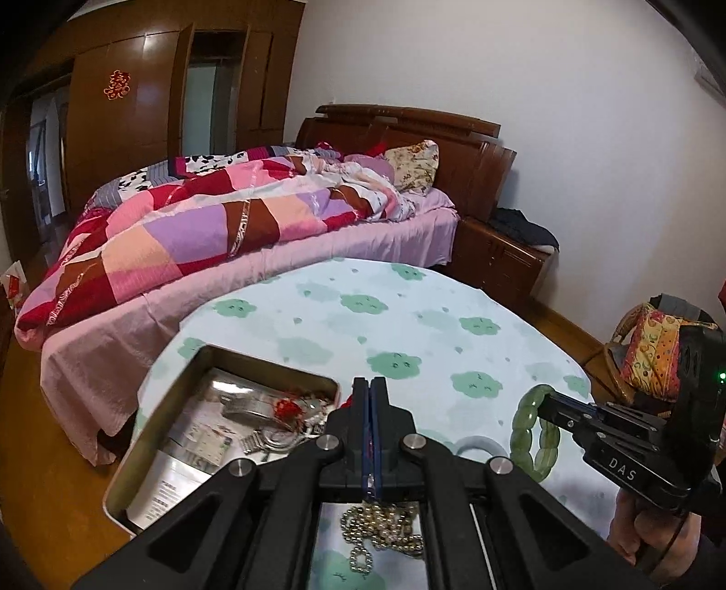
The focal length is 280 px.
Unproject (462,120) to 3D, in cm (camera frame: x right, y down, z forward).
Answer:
(59.9, -107.8, 140.6)

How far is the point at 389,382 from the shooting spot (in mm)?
300

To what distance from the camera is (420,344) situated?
0.356 metres

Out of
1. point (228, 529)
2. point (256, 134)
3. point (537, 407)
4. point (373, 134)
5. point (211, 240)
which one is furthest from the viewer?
point (256, 134)

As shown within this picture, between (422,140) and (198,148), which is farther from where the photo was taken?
(198,148)

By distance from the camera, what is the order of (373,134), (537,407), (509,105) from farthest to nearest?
(373,134) → (509,105) → (537,407)

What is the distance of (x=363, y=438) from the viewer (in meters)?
0.080

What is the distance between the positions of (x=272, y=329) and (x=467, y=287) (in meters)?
0.341

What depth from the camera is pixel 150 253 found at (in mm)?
573

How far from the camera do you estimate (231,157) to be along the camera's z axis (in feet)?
5.511

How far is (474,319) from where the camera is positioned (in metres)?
0.412

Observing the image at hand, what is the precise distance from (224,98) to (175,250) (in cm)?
298.7

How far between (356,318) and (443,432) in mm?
190

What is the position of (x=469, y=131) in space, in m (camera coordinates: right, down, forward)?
(0.640, -1.004, 1.416)

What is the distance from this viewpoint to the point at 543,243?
4.027 feet

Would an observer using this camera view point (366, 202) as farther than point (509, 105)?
No

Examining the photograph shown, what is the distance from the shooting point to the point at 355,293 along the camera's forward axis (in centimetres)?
42.7

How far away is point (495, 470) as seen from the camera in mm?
59

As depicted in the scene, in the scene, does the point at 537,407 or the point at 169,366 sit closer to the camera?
the point at 537,407

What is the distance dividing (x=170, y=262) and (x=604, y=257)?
1.956 meters

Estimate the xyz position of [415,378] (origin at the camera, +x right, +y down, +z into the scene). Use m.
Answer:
(0.060, 0.095, 0.308)

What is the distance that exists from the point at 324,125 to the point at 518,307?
213.6 centimetres

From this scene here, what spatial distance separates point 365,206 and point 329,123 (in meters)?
1.554
